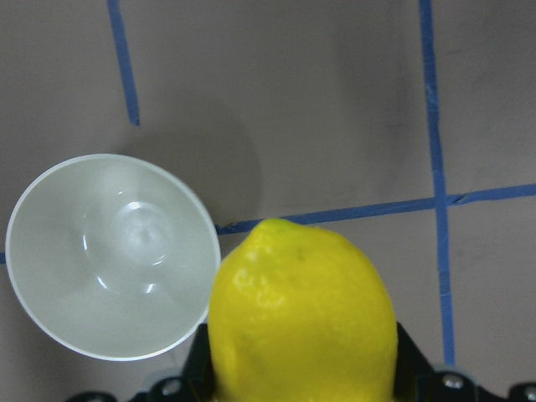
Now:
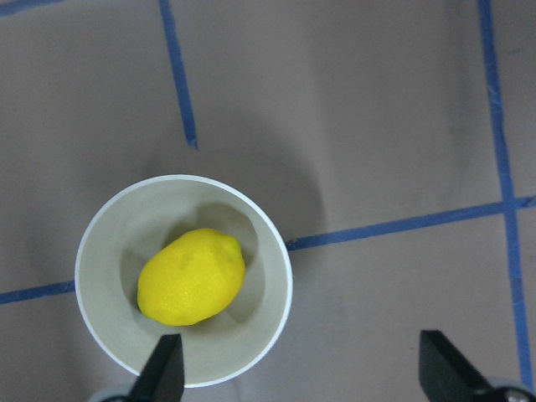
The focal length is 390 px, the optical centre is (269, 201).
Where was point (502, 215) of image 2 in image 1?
[433, 210]
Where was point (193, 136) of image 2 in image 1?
[136, 114]
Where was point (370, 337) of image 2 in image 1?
hidden
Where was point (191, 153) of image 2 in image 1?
[135, 133]
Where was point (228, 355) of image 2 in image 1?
[159, 332]
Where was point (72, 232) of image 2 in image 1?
[13, 206]
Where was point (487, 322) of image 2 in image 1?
[414, 310]
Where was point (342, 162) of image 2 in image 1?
[283, 150]
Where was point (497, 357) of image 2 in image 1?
[423, 344]
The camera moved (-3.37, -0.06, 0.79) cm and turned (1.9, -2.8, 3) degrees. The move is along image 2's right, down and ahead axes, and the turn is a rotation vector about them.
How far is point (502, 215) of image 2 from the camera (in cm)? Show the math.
Match in image 1: (433, 210)
Lens distortion: small
With the camera's turn undone = (433, 210) rotated by (-1.9, 2.8, -3) degrees = (457, 214)
Disparity in x = 457 - 502 = -45 px
Pixels from centre = 457 - 269 = 188 px
Depth = (focal length * move right - pixels from centre * move ahead) / disparity = (390 * (-3.37) - 188 * 0.79) / (-45) = (-1314.3 - 148.52) / (-45) = -1462.82 / (-45) = 32.5 cm
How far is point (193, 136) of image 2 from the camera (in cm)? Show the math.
Match in image 1: (136, 114)
Lens distortion: small
With the camera's turn undone = (136, 114) rotated by (-1.9, 2.8, -3) degrees = (154, 135)
Disparity in x = 154 - 193 = -39 px
Pixels from centre = 154 - 269 = -115 px
Depth = (focal length * move right - pixels from centre * move ahead) / disparity = (390 * (-3.37) - (-115) * 0.79) / (-39) = (-1314.3 - (-90.85)) / (-39) = -1223.45 / (-39) = 31.4 cm
